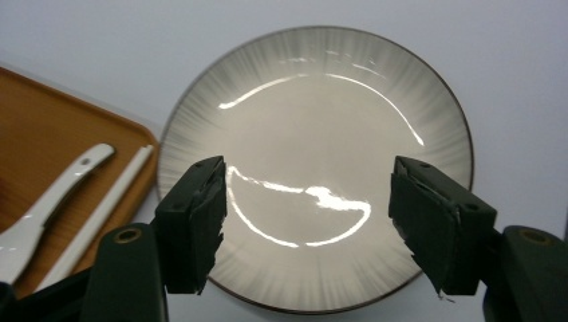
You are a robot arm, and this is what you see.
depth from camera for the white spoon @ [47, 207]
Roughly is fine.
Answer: roughly 20 centimetres
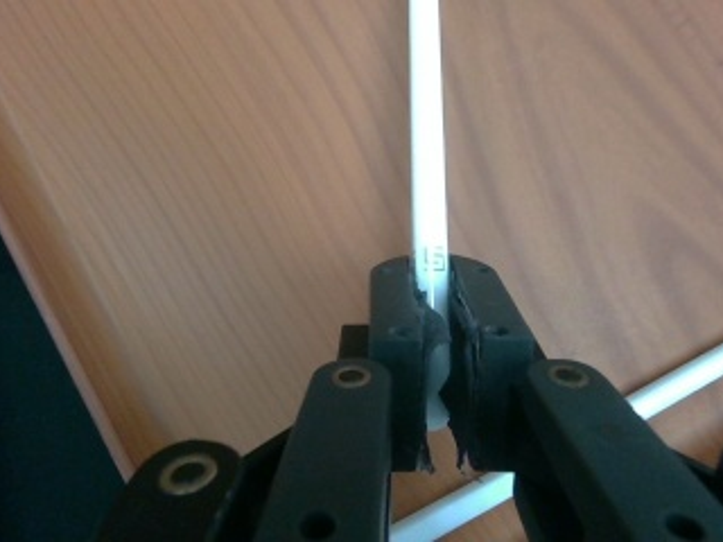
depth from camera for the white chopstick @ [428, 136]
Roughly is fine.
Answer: roughly 11 centimetres
